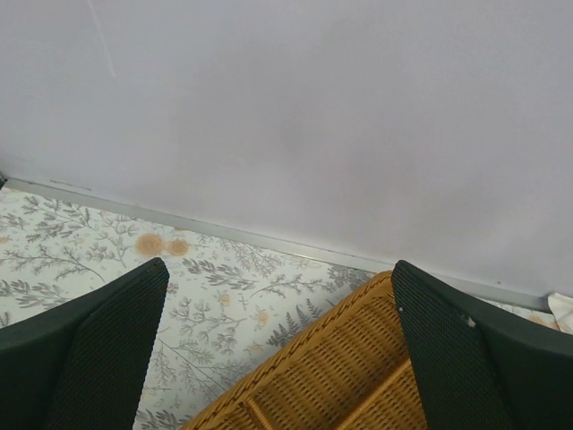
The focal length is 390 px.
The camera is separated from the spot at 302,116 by 16.5 in.
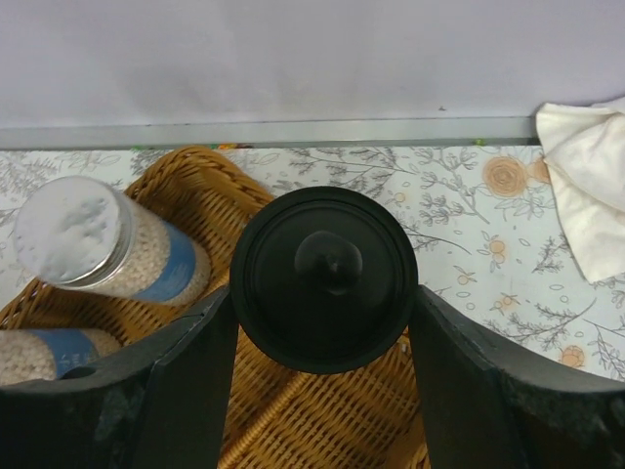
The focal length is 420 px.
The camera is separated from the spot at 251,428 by 11.1 in.
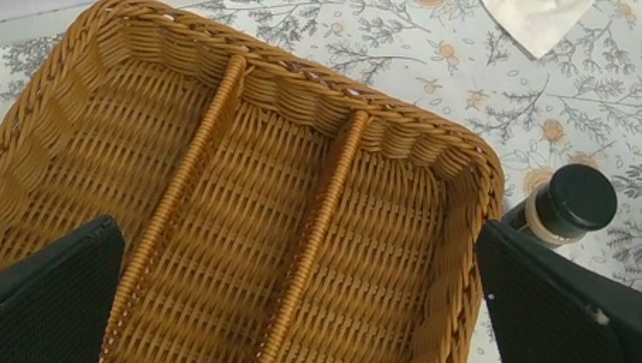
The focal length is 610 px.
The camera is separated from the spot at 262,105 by 17.0 in.
